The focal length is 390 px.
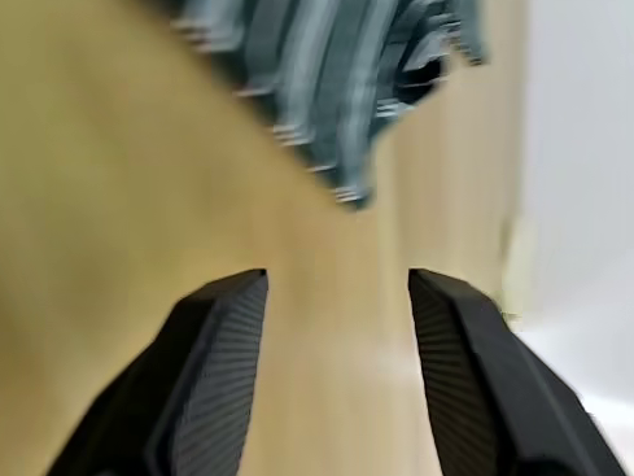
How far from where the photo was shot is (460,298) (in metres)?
0.07

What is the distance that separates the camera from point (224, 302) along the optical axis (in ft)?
0.23

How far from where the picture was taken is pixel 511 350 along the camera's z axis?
0.07 meters

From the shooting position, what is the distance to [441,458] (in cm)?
7.4

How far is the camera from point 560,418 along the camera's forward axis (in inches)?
2.30

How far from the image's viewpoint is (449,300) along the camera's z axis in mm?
74

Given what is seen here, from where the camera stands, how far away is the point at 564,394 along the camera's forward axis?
6.1 centimetres

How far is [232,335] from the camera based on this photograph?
7.1cm
